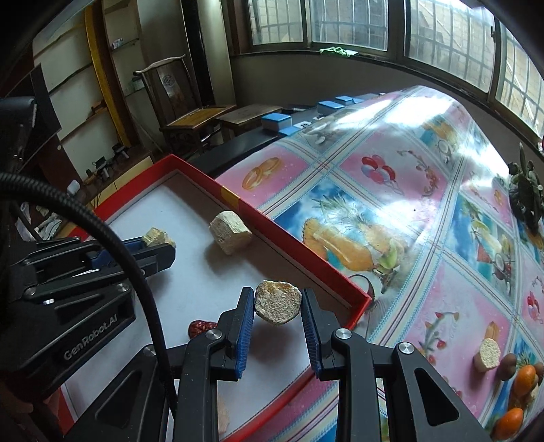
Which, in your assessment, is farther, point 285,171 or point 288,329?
point 285,171

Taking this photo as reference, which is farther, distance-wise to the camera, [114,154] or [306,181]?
[114,154]

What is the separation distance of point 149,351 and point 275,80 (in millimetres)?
1731

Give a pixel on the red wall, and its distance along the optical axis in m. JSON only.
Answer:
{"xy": [306, 258], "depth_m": 0.139}

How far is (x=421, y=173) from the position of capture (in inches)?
8.32

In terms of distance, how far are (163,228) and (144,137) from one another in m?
1.815

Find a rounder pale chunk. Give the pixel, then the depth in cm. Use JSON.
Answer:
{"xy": [277, 302], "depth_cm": 11.6}

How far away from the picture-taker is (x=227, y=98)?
1451 mm

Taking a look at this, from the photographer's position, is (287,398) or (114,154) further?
(114,154)

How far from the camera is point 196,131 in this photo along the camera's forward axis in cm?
106.1

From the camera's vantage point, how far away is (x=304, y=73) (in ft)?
3.535

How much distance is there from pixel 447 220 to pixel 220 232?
24.1 centimetres

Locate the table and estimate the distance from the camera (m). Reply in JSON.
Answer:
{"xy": [424, 211], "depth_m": 0.189}

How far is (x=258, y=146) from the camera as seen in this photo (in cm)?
26.9

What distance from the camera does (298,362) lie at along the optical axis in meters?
0.115

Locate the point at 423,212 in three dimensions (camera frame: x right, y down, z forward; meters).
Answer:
(0.167, -0.033, 0.188)

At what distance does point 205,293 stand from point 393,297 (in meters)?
0.143

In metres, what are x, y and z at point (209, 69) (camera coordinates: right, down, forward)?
(-0.492, -1.320, 1.140)

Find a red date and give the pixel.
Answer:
(201,328)

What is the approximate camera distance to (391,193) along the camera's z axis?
0.669ft

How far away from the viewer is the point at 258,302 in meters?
0.116

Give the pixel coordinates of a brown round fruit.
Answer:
[508,366]
